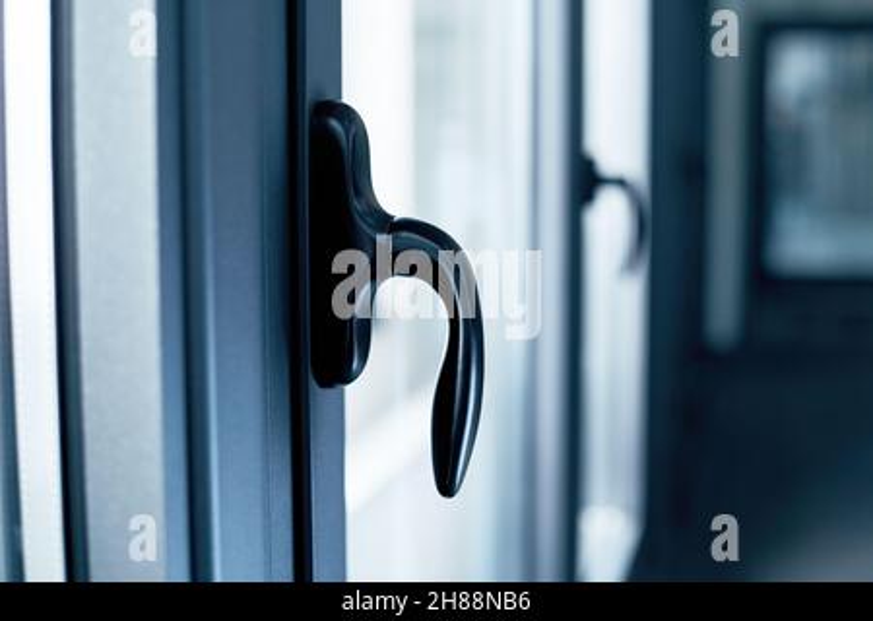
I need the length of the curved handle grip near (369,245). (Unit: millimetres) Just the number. 165
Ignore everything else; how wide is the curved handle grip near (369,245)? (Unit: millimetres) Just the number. 67
